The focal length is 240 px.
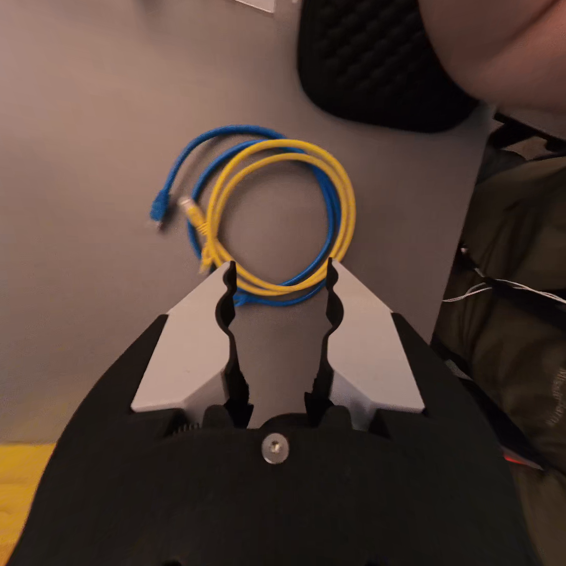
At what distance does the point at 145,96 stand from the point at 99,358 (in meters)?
0.271

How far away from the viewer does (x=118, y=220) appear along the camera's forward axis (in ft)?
0.777

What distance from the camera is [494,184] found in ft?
1.149

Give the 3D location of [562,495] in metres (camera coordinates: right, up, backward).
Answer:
(0.247, -0.187, -0.210)

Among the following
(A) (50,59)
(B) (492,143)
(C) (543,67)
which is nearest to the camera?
(C) (543,67)

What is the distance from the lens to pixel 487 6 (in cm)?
16.4

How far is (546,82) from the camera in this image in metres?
0.181

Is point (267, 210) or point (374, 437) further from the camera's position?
point (267, 210)

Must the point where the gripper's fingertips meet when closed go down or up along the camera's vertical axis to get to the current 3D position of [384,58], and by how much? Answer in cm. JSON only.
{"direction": "up", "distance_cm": 18.6}

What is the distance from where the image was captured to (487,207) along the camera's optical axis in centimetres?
33.5

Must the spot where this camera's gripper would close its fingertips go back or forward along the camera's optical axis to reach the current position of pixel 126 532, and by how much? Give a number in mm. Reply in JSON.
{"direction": "back", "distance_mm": 113}

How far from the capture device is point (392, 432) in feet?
0.184

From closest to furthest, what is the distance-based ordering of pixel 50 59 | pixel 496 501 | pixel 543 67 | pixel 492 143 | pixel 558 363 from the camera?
pixel 496 501 → pixel 543 67 → pixel 50 59 → pixel 558 363 → pixel 492 143

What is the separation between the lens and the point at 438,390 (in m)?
0.065

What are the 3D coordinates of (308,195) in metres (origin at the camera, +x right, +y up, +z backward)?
(0.027, 0.092, -0.250)

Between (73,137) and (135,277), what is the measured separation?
0.137m

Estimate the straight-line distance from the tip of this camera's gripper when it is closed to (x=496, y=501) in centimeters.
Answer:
12.8

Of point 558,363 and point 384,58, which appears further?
point 558,363

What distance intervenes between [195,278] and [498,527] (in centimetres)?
25.7

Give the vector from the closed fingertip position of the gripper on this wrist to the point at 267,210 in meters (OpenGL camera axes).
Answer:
(-0.015, 0.062, -0.097)

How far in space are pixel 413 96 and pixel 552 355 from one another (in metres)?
0.294

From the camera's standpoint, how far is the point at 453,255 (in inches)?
11.05

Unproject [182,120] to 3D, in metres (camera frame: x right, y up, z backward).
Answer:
(-0.094, 0.153, -0.223)

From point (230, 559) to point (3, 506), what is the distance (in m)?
0.333

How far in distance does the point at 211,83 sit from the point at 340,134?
13.1cm

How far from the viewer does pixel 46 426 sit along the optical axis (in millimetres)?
276

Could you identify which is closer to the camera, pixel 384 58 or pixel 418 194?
pixel 384 58
